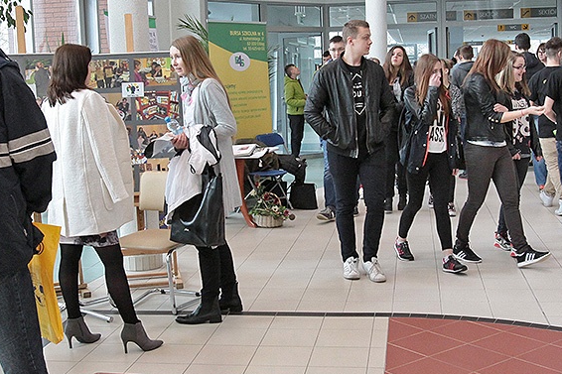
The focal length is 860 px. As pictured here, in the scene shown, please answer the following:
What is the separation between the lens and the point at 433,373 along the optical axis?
4133 mm

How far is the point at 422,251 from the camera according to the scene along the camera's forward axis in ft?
23.1

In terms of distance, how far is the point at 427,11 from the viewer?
605 inches

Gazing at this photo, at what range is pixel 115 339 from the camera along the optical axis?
484 cm

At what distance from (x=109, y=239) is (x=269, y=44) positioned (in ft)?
36.1

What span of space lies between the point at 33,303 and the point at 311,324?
2.32 metres

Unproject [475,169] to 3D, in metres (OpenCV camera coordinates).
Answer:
(1.39, -0.13, 6.25)

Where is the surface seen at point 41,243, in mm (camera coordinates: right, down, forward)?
(-984, 232, 3466)

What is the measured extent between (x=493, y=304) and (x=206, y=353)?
6.27 ft

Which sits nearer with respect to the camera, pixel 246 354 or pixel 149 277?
pixel 246 354

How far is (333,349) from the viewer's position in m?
4.52

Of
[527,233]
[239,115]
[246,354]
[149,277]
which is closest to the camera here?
[246,354]

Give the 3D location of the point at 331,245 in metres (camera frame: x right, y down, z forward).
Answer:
(0.43, 0.51, 7.46)

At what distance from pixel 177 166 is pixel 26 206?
2.07 metres

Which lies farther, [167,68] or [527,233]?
[527,233]

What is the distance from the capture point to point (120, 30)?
23.3 ft

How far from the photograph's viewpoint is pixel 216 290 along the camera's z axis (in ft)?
16.7

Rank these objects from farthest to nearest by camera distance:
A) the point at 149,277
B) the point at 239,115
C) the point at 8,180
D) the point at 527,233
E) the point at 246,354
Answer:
the point at 239,115, the point at 527,233, the point at 149,277, the point at 246,354, the point at 8,180

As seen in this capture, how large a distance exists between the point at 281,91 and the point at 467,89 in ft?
31.3

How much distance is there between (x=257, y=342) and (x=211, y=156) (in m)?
1.08

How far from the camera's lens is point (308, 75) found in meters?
16.0

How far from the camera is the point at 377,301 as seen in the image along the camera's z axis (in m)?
5.49

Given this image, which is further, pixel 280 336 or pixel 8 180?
pixel 280 336
